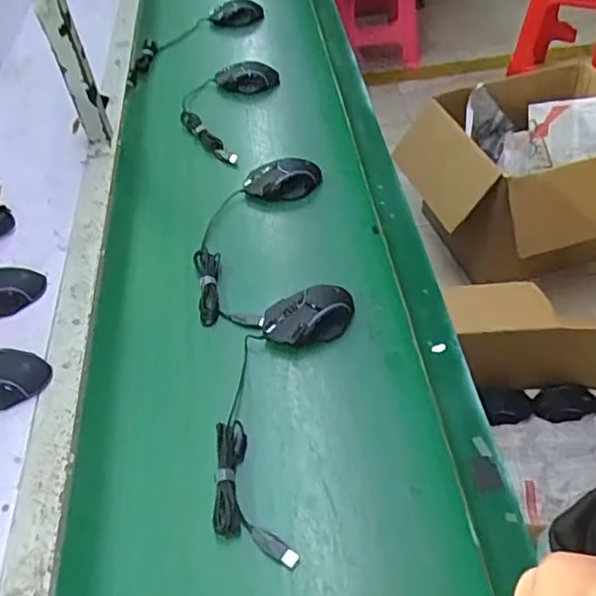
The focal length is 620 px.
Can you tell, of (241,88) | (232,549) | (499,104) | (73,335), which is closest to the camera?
(232,549)

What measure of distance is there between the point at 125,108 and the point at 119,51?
0.192m

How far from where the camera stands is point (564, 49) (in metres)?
2.263

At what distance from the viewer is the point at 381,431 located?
2.173ft

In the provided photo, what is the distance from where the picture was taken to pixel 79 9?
1.180 metres

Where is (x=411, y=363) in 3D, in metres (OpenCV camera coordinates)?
(0.130, 0.076, 0.706)

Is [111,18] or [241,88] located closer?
[241,88]

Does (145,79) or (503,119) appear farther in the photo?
(503,119)

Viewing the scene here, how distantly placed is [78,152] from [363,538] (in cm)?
76.7

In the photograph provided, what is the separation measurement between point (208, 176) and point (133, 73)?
34.1 centimetres

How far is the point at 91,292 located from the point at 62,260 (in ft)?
0.276

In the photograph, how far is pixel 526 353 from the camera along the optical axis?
1166 mm

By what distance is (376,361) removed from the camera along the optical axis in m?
0.713

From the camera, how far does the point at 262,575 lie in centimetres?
56.4

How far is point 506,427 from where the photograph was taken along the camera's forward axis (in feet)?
3.946

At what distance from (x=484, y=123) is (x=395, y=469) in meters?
1.274

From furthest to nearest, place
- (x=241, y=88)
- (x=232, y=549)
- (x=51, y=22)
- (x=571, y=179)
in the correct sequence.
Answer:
(x=571, y=179) → (x=241, y=88) → (x=51, y=22) → (x=232, y=549)

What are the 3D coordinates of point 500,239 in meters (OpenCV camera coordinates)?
(0.488, -0.141, 1.482)

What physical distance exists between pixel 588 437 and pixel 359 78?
2.576 feet

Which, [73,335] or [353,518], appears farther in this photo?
[73,335]

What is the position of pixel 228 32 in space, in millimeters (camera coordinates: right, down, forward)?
(-148, -562, 1303)

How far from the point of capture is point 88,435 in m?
0.697

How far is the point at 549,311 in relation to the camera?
114.3 cm
